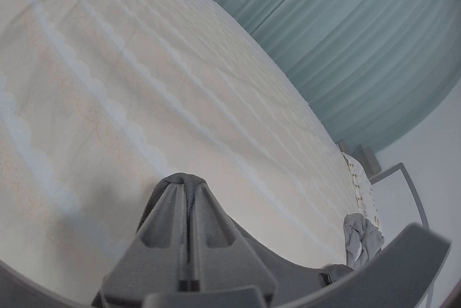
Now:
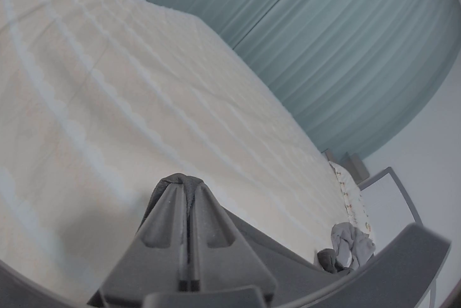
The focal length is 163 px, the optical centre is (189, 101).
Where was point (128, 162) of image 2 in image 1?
[168, 142]
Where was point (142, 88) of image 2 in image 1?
[174, 69]
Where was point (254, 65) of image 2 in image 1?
[270, 52]
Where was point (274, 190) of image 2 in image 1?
[296, 175]
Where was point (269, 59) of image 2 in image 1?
[286, 47]
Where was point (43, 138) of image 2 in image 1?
[82, 118]
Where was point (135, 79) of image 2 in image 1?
[167, 60]
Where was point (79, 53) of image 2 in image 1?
[109, 33]
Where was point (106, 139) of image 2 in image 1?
[145, 118]
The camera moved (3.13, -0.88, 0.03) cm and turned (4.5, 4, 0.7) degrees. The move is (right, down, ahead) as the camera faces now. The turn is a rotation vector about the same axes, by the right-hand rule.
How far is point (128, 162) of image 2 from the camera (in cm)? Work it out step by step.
Same point in image 1: (168, 142)
Lens distortion: too large to triangulate
Depth by eye ≈ 15.5 cm
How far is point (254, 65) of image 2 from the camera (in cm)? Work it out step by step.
Same point in image 1: (270, 52)
Lens distortion: too large to triangulate
Depth by eye ≈ 127.0 cm
